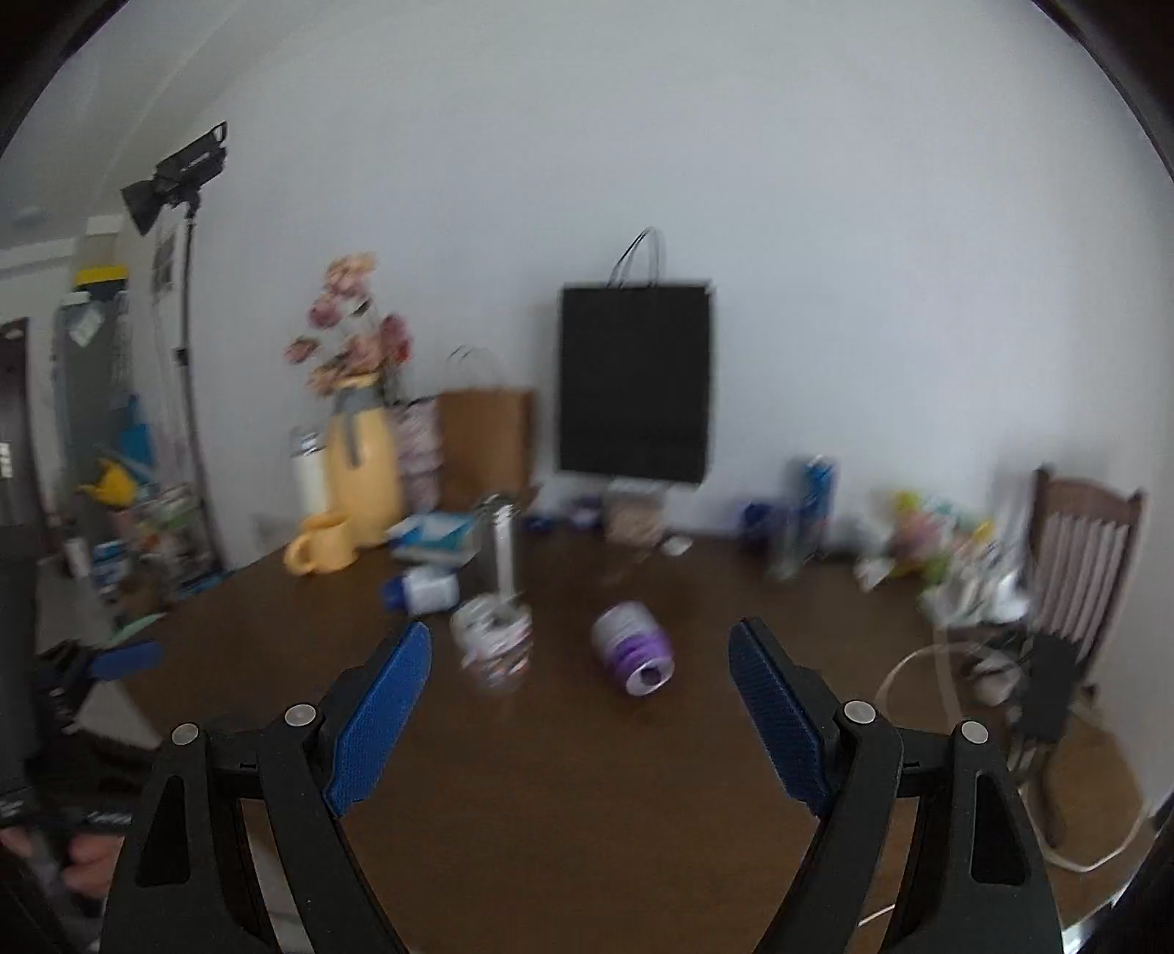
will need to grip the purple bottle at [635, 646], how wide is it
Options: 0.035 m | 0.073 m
0.073 m
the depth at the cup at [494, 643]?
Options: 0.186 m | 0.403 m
0.403 m
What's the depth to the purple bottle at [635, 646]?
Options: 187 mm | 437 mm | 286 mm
437 mm
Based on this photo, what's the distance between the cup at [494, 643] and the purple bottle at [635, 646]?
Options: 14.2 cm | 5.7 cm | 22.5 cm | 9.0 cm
14.2 cm
